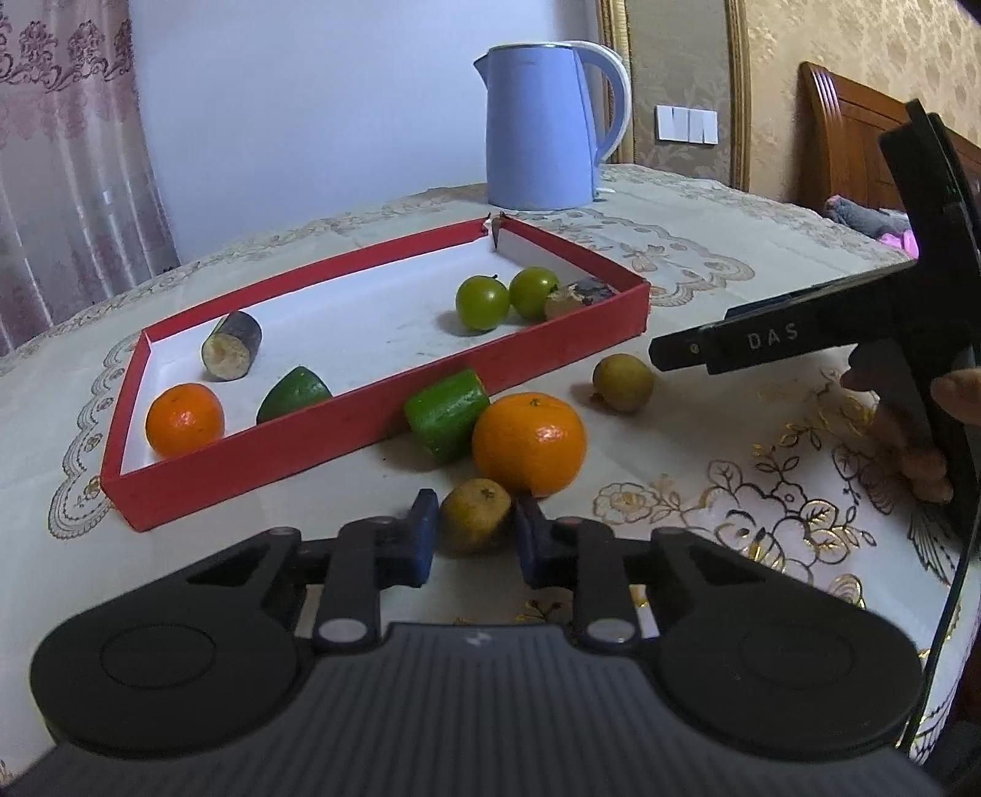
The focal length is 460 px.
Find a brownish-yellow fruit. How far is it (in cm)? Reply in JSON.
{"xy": [475, 510], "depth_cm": 13.8}
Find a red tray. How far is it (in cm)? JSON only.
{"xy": [423, 266], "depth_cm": 37.1}
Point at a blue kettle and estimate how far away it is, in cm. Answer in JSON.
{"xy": [546, 156], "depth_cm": 51.4}
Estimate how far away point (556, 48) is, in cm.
44.1
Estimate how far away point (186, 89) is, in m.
0.818
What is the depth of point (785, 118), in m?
0.875
